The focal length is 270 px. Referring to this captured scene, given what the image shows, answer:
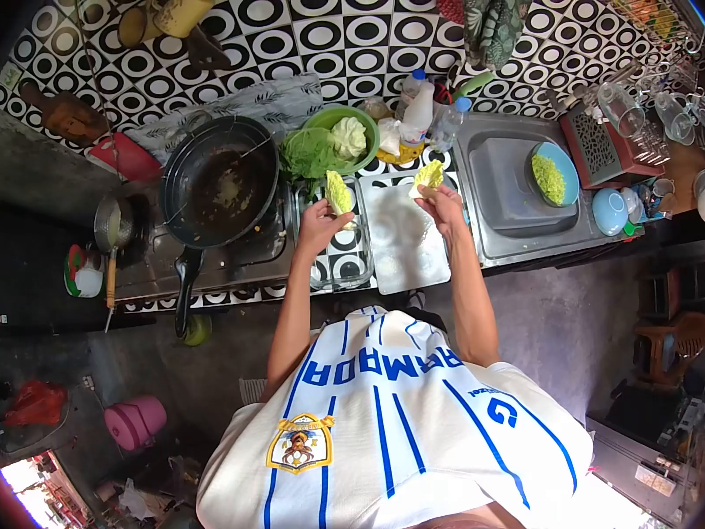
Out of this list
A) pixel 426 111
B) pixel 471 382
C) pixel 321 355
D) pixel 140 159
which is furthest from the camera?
pixel 140 159

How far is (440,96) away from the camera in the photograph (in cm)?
58.4

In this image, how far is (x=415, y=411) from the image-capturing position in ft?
0.800

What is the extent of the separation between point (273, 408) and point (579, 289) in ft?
7.377

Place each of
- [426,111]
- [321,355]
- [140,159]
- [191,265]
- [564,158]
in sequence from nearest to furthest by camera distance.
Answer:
[321,355], [191,265], [426,111], [564,158], [140,159]

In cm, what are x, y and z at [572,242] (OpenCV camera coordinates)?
(76.2, -6.9, 70.9)

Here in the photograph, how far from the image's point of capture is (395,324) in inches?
18.95

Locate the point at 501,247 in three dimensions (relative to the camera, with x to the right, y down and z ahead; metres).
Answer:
(0.450, -0.050, 0.732)

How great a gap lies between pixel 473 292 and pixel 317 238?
12.33 inches

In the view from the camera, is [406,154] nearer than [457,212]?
No

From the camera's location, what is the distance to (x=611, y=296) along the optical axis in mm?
1680

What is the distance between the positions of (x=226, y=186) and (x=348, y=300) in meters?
1.013

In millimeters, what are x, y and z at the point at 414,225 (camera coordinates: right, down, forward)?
(168, -106, 725)

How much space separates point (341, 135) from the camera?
68.0 centimetres

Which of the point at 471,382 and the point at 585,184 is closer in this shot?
the point at 471,382

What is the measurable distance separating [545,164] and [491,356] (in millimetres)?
619

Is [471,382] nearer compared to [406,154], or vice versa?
[471,382]

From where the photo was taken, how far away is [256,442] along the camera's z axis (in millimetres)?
213

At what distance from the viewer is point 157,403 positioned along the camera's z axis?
4.454 ft

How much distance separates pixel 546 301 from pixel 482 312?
1.560m

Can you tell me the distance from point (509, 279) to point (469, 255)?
1.361 meters

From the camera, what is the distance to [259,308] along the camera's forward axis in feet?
5.182

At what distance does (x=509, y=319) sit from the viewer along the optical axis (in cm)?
153.9
